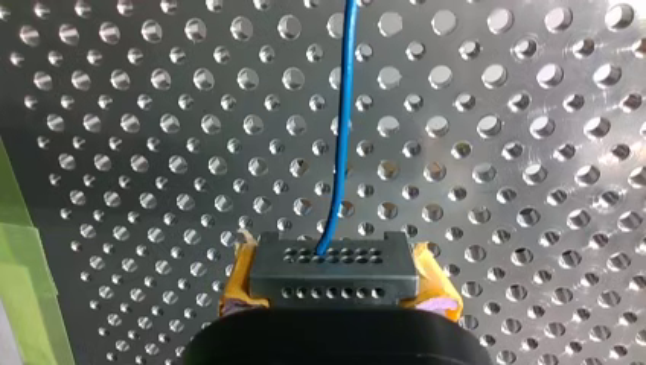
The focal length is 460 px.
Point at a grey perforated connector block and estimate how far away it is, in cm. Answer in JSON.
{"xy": [364, 274], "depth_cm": 10.6}
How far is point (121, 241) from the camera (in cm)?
24.8
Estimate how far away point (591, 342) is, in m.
0.222
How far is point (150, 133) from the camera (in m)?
0.217
